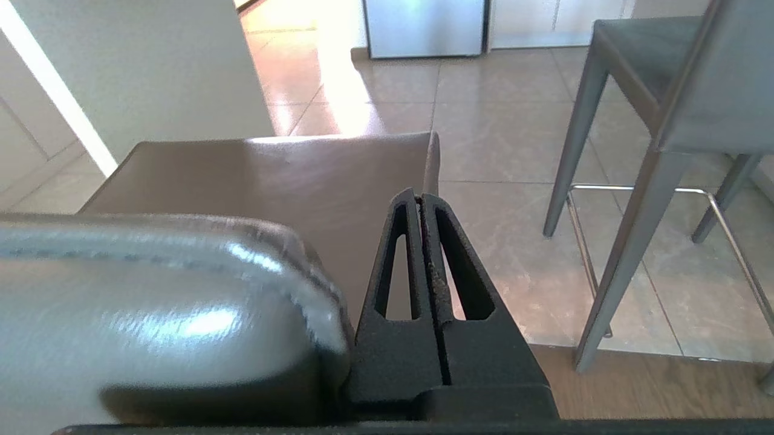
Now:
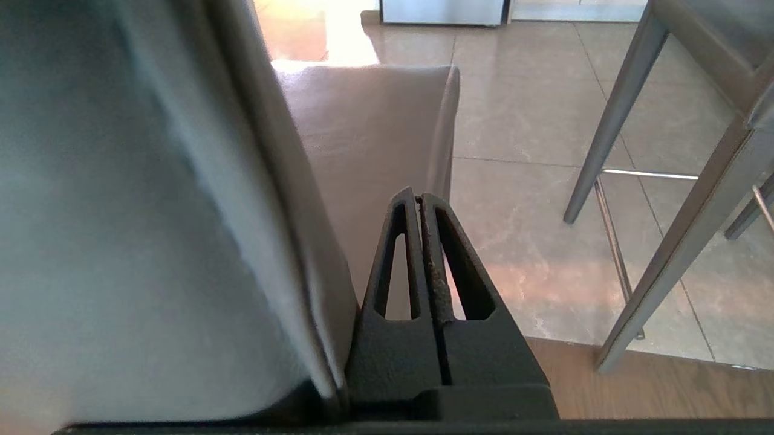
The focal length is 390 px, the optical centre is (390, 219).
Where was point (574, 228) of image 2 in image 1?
[553, 240]
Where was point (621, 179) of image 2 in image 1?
[595, 193]
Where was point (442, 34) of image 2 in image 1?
[427, 66]
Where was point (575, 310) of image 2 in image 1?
[555, 315]
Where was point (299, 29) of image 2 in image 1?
[293, 67]
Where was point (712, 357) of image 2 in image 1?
[681, 352]
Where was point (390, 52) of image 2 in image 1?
[380, 86]
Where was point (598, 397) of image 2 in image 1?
[578, 394]
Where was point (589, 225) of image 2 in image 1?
[566, 236]
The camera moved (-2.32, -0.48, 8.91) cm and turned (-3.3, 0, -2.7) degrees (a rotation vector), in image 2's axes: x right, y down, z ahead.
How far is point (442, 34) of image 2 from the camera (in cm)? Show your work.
Same point in image 1: (427, 66)
Lens distortion: small
With the camera's turn undone = (427, 66) rotated by (3.3, 0, 2.7) degrees = (436, 41)
Disparity in y = 41 - 34 = 7 px, too small to triangulate
Estimated depth ≈ 192.7 cm
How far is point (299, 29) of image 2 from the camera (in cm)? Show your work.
Same point in image 1: (293, 67)
Lens distortion: small
With the camera's turn undone = (293, 67) rotated by (3.3, 0, 2.7) degrees = (299, 36)
Disparity in y = 36 - 29 = 7 px, too small to triangulate
Estimated depth ≈ 202.5 cm
